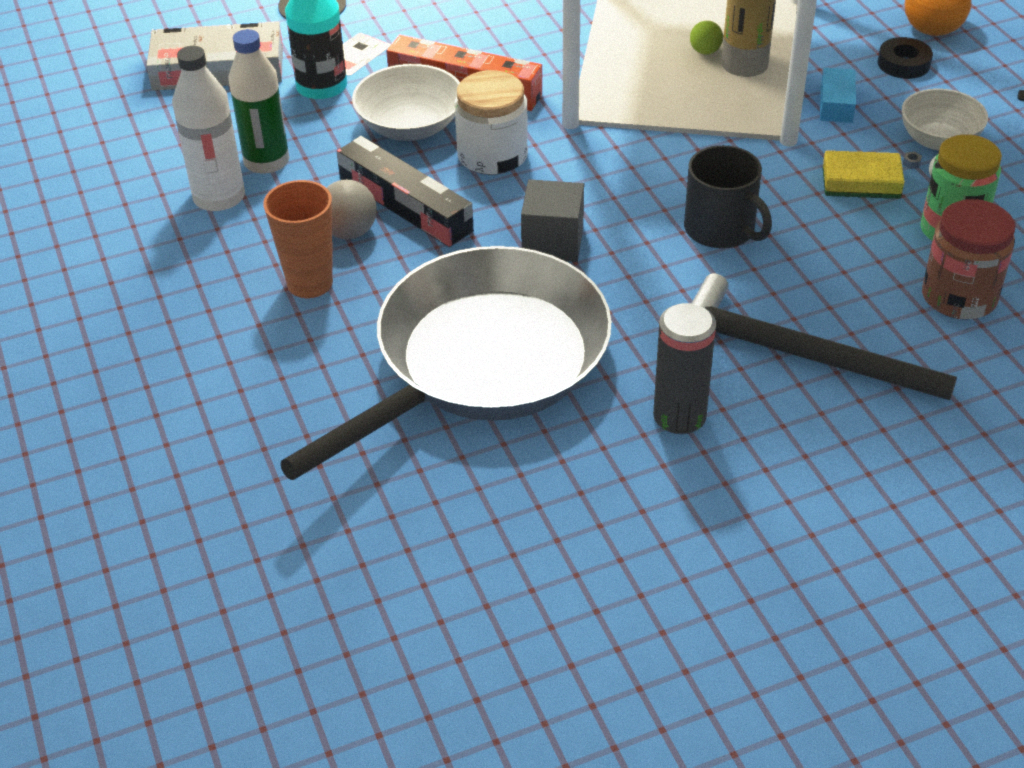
Say which is nearer to the lens: the point at 640,25 or the point at 272,74.

I'd say the point at 272,74.

Say which is nearer to the lens: the block at 838,95 or the jar at 969,259.

I'd say the jar.

Say which is nearer to the lens: the point at 186,465 or the box at 407,191.

I'd say the point at 186,465.

Say which is nearer to the lens: the cup at 303,236 or the point at 704,69.

I'd say the cup at 303,236.

Give the depth of the point at 414,130 relative to the camera.

That's 180 cm.

How far is the point at 509,493 from where the picture was taken?

That's 145 cm.

